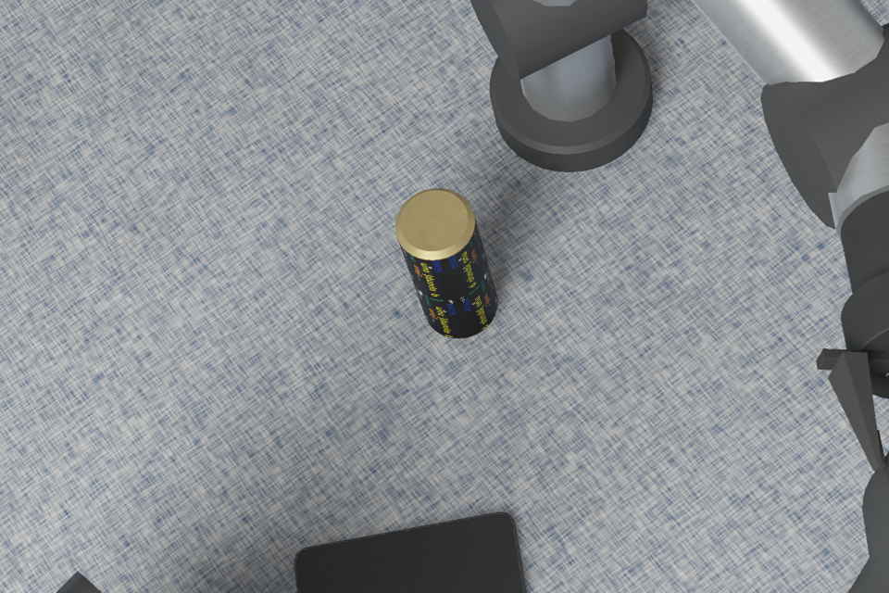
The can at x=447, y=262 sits 4.8 feet from the camera.
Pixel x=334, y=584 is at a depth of 4.9 feet.
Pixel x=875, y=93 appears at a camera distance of 3.9 feet.
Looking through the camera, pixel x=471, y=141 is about 5.3 feet away.
